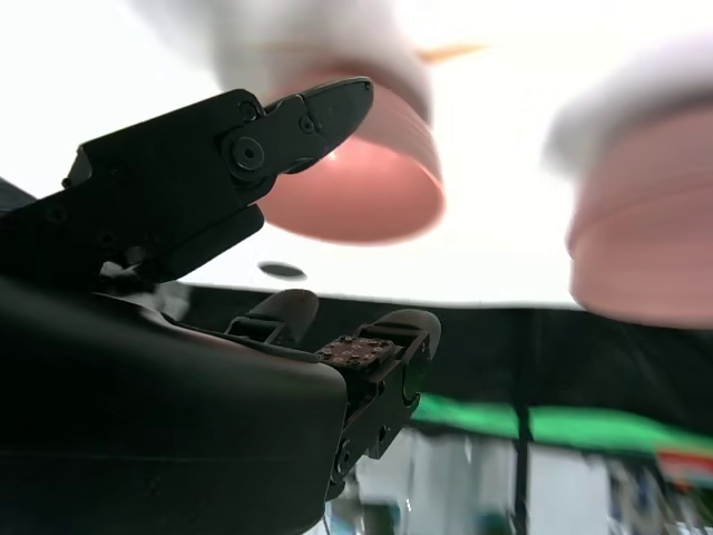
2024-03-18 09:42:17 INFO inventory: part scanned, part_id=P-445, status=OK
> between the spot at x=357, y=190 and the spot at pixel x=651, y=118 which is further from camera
The spot at x=357, y=190 is farther.
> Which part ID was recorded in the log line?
P-445
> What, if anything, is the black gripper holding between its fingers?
It doesn't appear to be holding anything between its fingers.
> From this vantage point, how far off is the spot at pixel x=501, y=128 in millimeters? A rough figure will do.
It's about 254 mm away.
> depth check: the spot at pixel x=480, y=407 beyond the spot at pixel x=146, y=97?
yes
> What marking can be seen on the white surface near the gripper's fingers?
A dark oval spot
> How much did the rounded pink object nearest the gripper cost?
Can't tell from the photo
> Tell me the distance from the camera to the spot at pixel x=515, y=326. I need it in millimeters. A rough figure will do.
Roughly 871 mm.
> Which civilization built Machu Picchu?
Machu Picchu was built by the Inca.
